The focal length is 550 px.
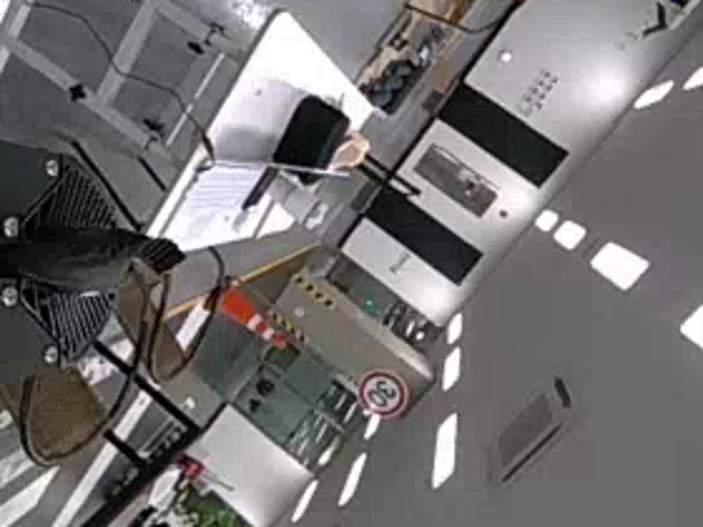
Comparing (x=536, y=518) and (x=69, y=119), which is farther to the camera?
(x=536, y=518)

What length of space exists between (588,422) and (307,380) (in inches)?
265.39

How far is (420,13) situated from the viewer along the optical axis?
14.744 feet

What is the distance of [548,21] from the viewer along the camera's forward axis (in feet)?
30.15

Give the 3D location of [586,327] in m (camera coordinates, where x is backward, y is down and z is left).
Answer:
(-4.718, 0.530, -1.914)

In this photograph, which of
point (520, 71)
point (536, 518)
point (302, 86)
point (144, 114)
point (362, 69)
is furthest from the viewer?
point (520, 71)

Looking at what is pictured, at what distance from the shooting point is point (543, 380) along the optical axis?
467.3 centimetres

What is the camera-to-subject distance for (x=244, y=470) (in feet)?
29.50

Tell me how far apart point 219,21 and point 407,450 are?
18.248 ft

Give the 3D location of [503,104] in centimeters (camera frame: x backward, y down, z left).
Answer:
(-941.2, -267.4, -250.4)

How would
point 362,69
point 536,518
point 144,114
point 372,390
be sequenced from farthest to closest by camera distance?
point 372,390 > point 362,69 > point 536,518 > point 144,114

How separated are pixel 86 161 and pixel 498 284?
24.916 ft

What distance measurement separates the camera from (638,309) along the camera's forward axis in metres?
4.12

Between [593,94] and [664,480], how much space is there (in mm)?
7862

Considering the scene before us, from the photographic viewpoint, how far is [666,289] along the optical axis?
3.96m

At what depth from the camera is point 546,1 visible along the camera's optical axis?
9.17 meters

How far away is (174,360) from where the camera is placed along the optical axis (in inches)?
82.37

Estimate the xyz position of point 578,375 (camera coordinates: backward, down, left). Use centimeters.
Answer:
(-421.7, 82.8, -165.8)

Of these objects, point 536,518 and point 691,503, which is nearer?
point 691,503

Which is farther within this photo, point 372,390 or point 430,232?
point 430,232

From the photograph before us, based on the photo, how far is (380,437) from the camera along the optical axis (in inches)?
324.50

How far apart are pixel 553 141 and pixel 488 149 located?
1.02 m

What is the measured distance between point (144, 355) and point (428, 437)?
5042mm
